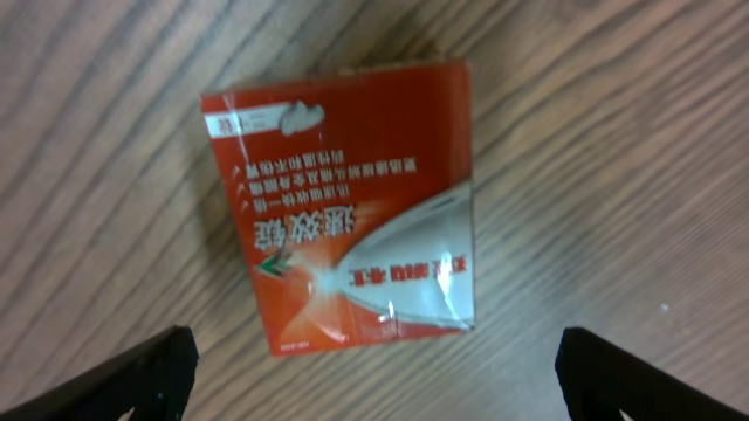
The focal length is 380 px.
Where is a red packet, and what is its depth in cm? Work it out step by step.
Position in the image: (342, 147)
Opposite edges: (237, 225), (471, 194)
Size in the image = √((471 − 237)² + (225 − 194)²) = 236 px
True size ≈ 6.9 cm
Depth = focal length × true size / size in the image = 380 × 6.9 / 236 = 11.1 cm
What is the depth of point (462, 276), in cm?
12.2
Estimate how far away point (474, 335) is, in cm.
17.0
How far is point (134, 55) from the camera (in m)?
0.118
